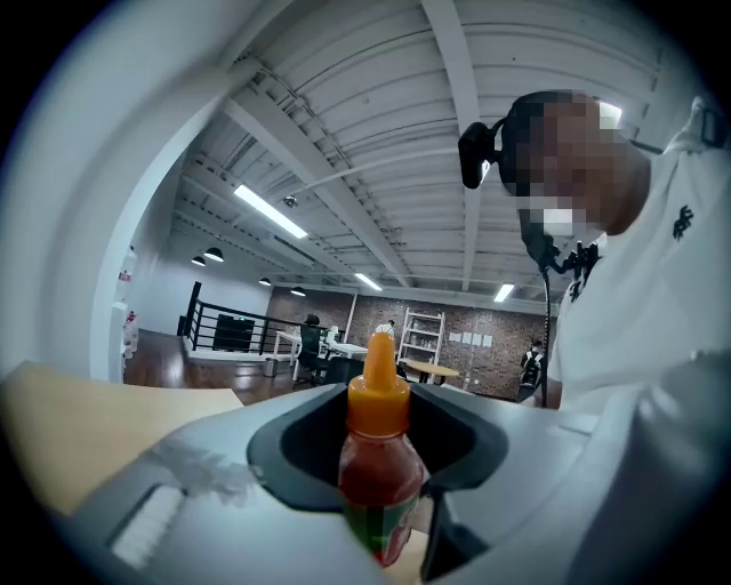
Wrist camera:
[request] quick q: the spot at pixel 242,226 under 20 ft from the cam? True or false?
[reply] true
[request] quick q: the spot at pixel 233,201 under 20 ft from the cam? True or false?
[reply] true
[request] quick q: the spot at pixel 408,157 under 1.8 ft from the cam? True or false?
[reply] false
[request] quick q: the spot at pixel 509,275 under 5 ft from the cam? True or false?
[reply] false
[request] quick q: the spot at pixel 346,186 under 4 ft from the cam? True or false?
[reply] false
